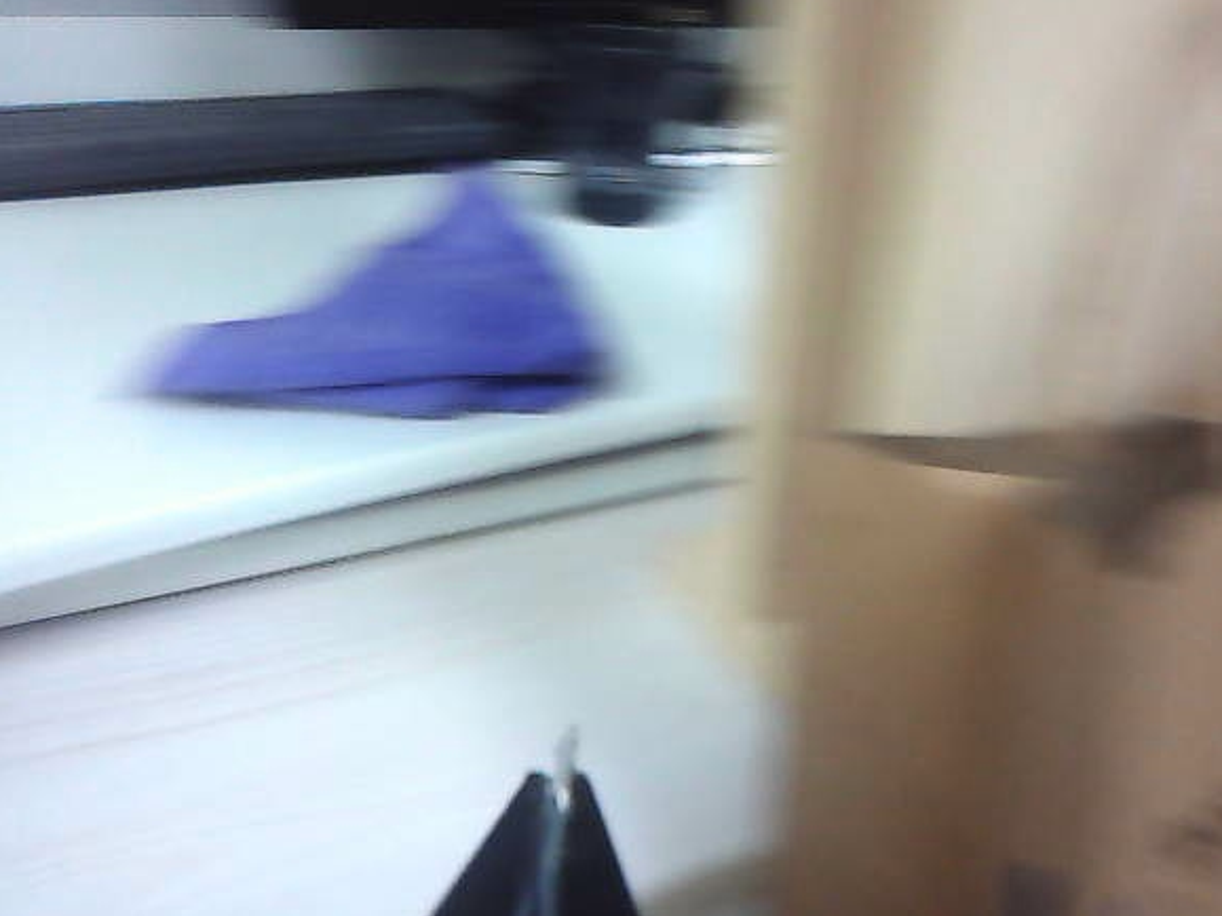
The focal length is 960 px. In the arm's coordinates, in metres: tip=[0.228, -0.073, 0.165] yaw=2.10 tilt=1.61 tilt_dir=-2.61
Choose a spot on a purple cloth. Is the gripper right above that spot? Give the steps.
Purple cloth: at (456, 323)
Where the gripper would land: below the image
Offset right in the image ≈ -0.063 m
Offset up in the image ≈ 0.272 m
Image right, in the arm's axes = (cos(yaw), sin(yaw)) = (cos(2.10), sin(2.10)) = (-0.505, 0.863)
Image up, in the arm's axes = (-sin(yaw), cos(yaw)) = (-0.863, -0.505)
Move = offset right × image right + offset up × image up = -0.063 × (-0.505, 0.863) + 0.272 × (-0.863, -0.505) = (-0.203, -0.192) m
New position = tip + move = (0.228, -0.073) + (-0.203, -0.192) = (0.025, -0.265) m
Distance to move = √((-0.203)² + (-0.192)²) = 0.279 m
Lined up (within 0.02 m)? 0.279 ≥ 0.02, so no
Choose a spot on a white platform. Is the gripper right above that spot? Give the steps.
White platform: at (91, 473)
Where the gripper would land: below the image
Offset right in the image ≈ -0.170 m
Offset up in the image ≈ 0.206 m
Image right, in the arm's axes = (cos(yaw), sin(yaw)) = (cos(2.10), sin(2.10)) = (-0.505, 0.863)
Image up, in the arm's axes = (-sin(yaw), cos(yaw)) = (-0.863, -0.505)
Move = offset right × image right + offset up × image up = -0.170 × (-0.505, 0.863) + 0.206 × (-0.863, -0.505) = (-0.092, -0.251) m
New position = tip + move = (0.228, -0.073) + (-0.092, -0.251) = (0.136, -0.324) m
Distance to move = √((-0.092)² + (-0.251)²) = 0.267 m
Lined up (within 0.02 m)? 0.267 ≥ 0.02, so no
